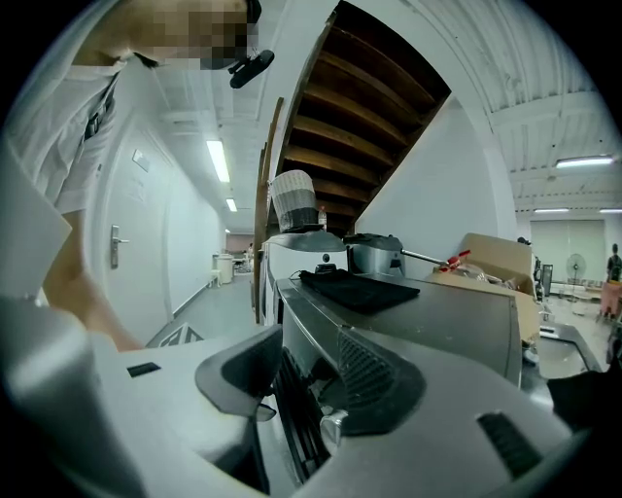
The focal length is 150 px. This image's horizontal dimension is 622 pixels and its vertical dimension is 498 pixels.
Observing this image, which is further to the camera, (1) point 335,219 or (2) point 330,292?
(1) point 335,219

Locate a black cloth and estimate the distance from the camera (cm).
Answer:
(356, 288), 40.4 cm

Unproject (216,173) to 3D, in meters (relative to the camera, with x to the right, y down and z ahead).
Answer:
(-1.909, -1.617, 2.450)

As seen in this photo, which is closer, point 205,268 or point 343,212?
point 343,212

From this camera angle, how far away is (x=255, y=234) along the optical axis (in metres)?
1.769

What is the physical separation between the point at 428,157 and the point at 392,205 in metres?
0.666

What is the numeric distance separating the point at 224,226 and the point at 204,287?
1684 millimetres

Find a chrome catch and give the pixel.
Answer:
[331, 426]

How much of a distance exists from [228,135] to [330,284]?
2.404 m

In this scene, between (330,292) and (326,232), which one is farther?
(326,232)

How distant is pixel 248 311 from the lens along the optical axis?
2156mm

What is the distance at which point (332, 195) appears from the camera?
5.361 feet

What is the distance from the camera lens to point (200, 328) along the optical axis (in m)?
1.470

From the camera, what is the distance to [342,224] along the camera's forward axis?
85.84 inches

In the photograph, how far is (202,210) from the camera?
261.5cm

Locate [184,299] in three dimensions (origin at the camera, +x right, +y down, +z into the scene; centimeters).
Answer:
(-200.4, 72.4, 184.1)

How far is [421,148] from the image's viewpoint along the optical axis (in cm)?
112.6

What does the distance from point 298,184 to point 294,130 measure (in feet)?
1.609

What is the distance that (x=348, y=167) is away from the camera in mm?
1406
